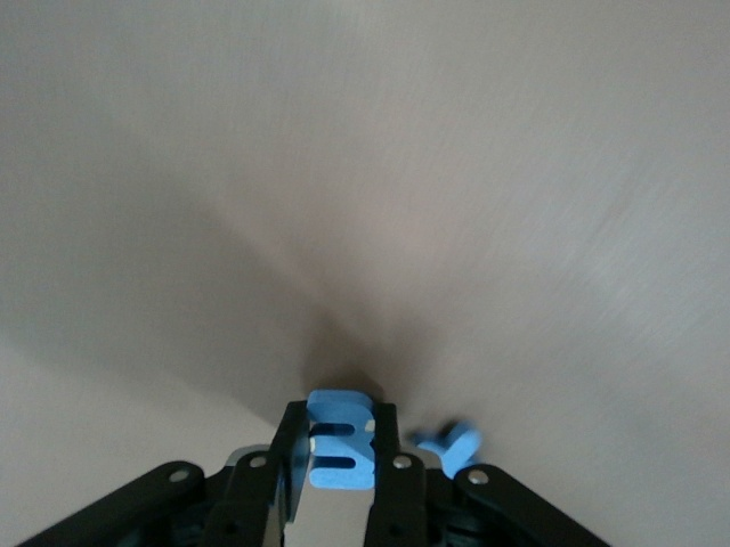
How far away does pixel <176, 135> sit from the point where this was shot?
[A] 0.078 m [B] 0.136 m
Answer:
B
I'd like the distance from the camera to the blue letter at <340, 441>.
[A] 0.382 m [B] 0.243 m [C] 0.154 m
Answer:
C
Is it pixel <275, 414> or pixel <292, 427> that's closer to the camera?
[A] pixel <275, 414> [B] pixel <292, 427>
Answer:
B
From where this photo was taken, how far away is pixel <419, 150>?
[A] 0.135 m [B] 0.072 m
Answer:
A
